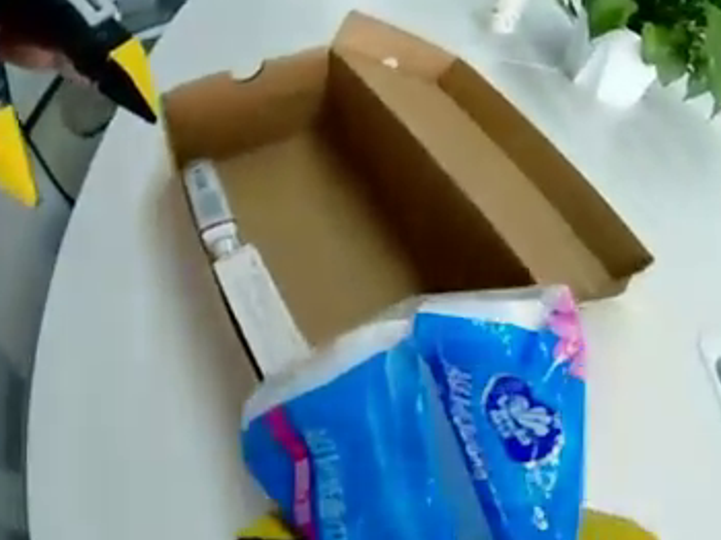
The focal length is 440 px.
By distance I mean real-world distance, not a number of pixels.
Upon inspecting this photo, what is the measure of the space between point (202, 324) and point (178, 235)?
8.6 cm

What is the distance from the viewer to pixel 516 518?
6.7 cm

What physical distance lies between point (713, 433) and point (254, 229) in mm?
423

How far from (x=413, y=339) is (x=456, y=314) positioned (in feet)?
0.038

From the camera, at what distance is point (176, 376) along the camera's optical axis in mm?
269

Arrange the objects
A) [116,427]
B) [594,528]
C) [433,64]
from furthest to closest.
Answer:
[433,64], [116,427], [594,528]

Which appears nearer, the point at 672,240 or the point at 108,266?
the point at 108,266

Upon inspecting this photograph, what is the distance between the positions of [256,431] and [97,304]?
0.272 m

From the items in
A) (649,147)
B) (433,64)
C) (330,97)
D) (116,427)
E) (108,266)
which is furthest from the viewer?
(649,147)

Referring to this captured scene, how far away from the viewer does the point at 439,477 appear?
0.075 meters

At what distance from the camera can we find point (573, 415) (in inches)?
3.17

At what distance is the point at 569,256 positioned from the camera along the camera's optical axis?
0.294m

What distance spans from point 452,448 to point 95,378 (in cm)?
28.2

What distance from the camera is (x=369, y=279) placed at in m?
0.316

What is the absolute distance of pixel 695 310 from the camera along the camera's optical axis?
0.333m

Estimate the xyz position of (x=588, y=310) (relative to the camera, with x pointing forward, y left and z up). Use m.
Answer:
(0.321, -0.186, -0.032)

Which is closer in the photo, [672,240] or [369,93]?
[369,93]

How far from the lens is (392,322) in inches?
3.90

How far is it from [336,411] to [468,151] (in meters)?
0.302

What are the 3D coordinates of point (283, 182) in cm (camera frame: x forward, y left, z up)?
(36.6, 6.8, 7.5)

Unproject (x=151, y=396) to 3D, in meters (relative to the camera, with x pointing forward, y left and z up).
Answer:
(0.259, 0.144, -0.080)

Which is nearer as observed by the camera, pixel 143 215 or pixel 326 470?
pixel 326 470

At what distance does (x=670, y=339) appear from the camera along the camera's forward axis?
1.021ft
